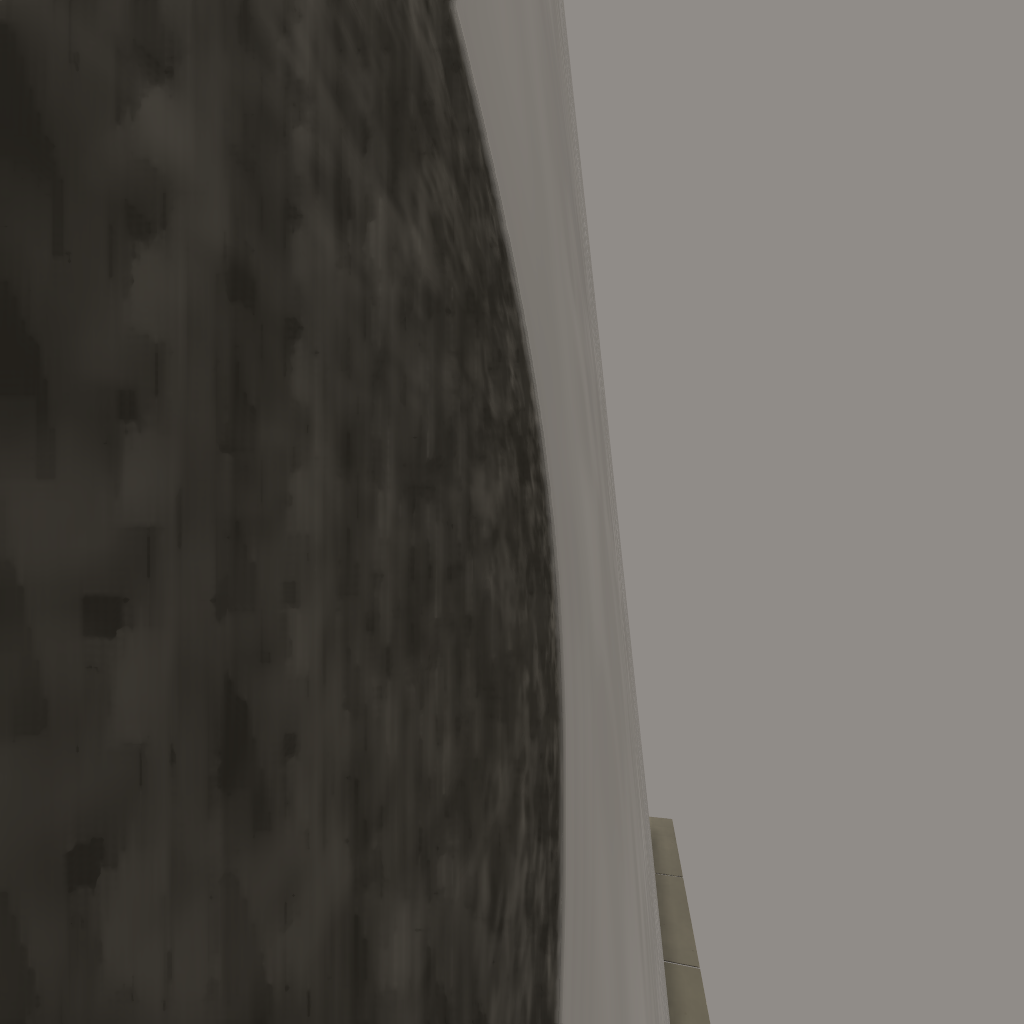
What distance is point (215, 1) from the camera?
0.119m

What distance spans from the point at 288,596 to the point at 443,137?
37.3 centimetres

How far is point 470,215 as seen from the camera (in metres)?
0.356

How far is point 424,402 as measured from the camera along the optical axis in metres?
0.228

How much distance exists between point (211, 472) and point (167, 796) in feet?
0.250

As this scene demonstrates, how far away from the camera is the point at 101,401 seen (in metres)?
0.082

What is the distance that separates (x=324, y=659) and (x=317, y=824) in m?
0.051

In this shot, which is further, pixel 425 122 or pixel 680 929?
pixel 680 929

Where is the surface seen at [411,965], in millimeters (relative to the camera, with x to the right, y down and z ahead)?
(-43, 192, 163)

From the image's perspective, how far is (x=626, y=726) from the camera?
0.315ft

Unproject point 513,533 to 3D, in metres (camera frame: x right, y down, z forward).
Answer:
(0.002, 0.022, 0.388)

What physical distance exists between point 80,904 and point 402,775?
11.3 centimetres

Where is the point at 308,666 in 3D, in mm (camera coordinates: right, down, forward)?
(-67, 51, 127)

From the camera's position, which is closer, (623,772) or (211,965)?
(623,772)

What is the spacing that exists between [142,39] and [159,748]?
0.173 meters

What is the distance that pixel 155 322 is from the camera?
94 millimetres

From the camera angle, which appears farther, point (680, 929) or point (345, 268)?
point (680, 929)

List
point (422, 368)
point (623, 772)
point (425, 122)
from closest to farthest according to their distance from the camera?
point (623, 772)
point (422, 368)
point (425, 122)

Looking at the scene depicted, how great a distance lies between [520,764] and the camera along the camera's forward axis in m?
0.335

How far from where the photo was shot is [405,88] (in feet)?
0.808

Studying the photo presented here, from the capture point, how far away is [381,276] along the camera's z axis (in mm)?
196

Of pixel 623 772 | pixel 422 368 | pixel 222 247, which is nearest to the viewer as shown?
pixel 623 772

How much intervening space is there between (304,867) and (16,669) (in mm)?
99
